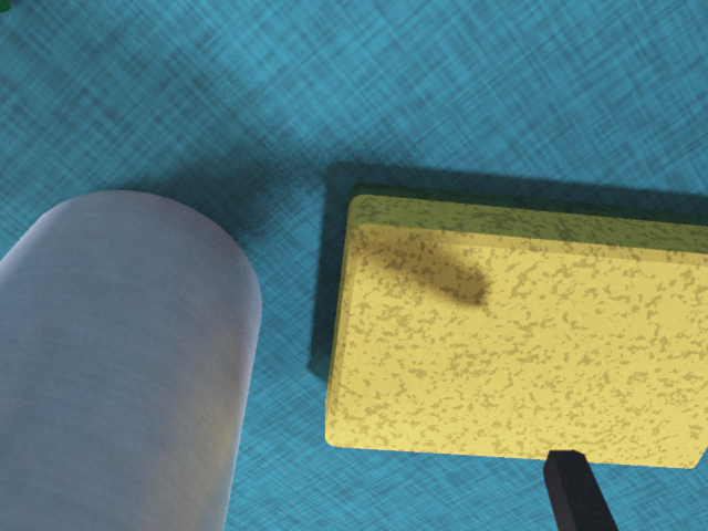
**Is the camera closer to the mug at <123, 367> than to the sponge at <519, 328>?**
Yes.

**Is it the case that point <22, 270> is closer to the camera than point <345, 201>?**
Yes.

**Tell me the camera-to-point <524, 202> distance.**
Roughly 14.8 cm.

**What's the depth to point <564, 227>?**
Roughly 14.0 cm.

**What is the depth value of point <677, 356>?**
Roughly 14.9 cm.

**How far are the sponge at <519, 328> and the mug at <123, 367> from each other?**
Roughly 8.7 cm.

